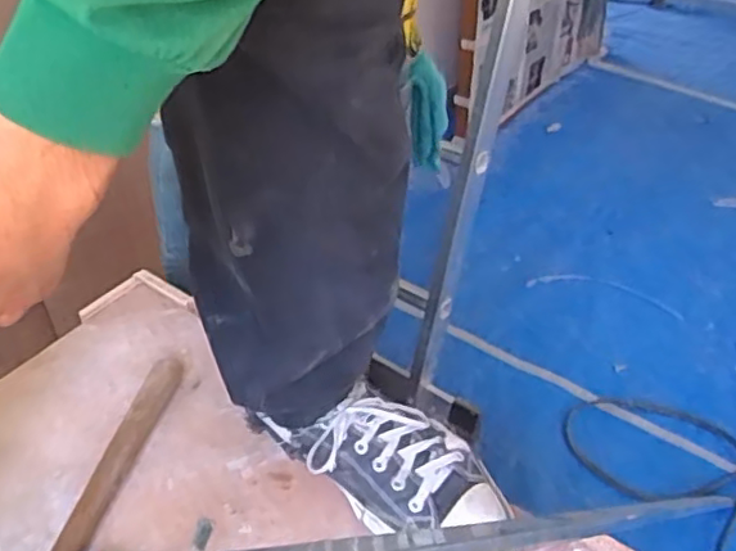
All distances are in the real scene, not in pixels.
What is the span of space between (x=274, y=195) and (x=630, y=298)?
135.3 centimetres

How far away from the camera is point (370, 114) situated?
15.76 inches

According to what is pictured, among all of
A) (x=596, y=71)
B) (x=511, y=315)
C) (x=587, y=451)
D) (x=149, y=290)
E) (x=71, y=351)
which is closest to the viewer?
(x=71, y=351)

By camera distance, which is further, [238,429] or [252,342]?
[238,429]

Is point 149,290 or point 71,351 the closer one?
point 71,351

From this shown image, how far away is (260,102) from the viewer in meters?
0.388

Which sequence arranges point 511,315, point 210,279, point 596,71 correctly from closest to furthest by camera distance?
point 210,279
point 511,315
point 596,71

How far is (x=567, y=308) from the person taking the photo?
163.7 centimetres

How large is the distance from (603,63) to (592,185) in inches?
31.84

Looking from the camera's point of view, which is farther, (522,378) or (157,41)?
(522,378)

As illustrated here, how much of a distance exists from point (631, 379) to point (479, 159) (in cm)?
59.0

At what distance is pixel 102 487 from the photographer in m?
0.625

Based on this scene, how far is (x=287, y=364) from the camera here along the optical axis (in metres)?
0.533

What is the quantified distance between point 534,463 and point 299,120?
110.6 cm

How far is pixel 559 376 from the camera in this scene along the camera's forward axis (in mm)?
1476

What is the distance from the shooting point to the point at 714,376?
1461 mm

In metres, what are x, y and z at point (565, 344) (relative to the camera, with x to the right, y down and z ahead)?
(0.403, 0.143, 1.559)

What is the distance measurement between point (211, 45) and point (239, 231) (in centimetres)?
21.3

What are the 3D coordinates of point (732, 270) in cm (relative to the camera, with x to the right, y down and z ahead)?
(79.7, -1.1, 169.4)

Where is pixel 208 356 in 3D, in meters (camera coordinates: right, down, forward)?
(-0.169, 0.085, 0.767)

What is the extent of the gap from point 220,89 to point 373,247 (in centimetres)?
14.2

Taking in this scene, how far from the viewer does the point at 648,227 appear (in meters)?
1.816

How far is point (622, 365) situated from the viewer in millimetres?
1491
